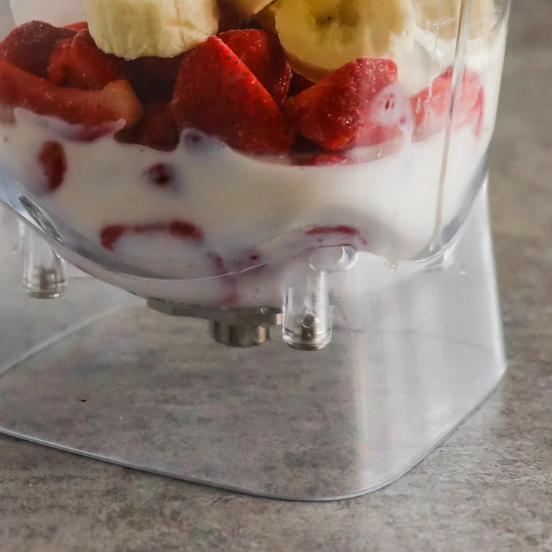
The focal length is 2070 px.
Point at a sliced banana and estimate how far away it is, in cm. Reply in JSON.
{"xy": [345, 16], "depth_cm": 47.3}
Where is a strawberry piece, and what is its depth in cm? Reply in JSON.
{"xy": [62, 98], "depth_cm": 48.9}
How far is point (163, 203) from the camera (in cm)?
48.3
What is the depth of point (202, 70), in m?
0.470
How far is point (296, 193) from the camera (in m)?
0.477
